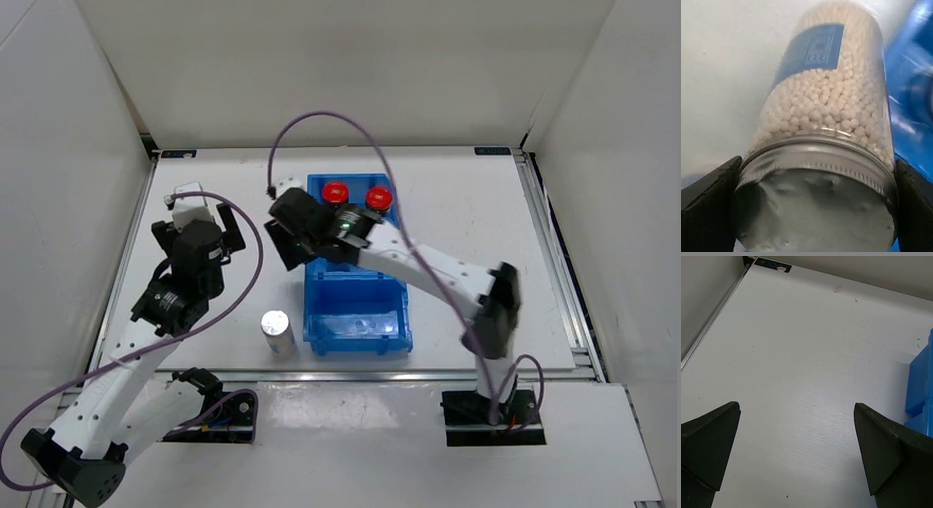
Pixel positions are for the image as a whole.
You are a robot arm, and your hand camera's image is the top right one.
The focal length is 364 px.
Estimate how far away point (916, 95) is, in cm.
35.7
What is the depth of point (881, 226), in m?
0.113
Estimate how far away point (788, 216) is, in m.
0.114
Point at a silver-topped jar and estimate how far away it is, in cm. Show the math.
Pixel: (829, 84)
Opposite edges: (752, 142), (891, 135)
Span in the image = sqrt((891 - 752)**2 + (142 - 135)**2) = 139 px
Real span ~ 5.0 cm
Distance from the camera = focal length * real span / span in the image = 364 * 5.0 / 139 = 13.1 cm
